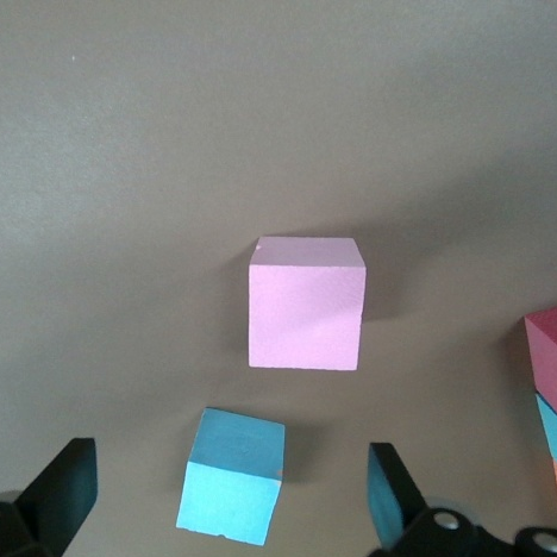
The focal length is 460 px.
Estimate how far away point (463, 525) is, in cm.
10.2
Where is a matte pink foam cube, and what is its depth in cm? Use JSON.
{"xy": [307, 280], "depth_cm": 23.8}
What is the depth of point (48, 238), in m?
0.306
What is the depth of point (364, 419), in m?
0.339
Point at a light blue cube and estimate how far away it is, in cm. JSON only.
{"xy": [232, 479], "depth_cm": 29.3}
